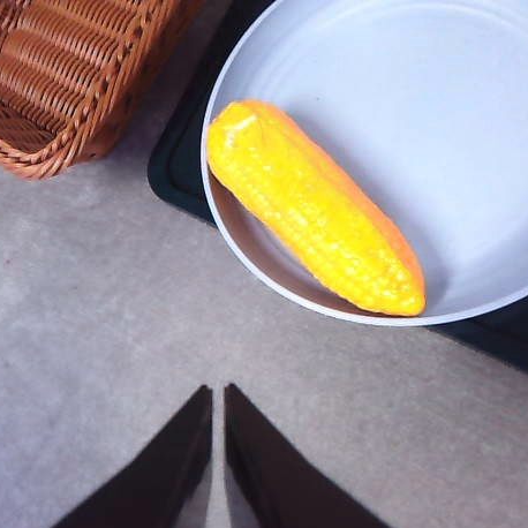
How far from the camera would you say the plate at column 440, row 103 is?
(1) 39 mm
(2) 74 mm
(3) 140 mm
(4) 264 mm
(4) 264 mm
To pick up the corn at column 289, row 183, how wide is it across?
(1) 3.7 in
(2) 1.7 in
(2) 1.7 in
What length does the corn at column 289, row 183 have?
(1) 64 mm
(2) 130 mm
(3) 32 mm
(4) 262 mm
(2) 130 mm
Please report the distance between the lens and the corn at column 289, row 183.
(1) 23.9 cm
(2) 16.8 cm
(1) 23.9 cm
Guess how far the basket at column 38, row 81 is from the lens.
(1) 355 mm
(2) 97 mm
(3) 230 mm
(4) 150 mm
(1) 355 mm
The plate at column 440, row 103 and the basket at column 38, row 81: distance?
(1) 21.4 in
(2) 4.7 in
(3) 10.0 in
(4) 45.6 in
(3) 10.0 in
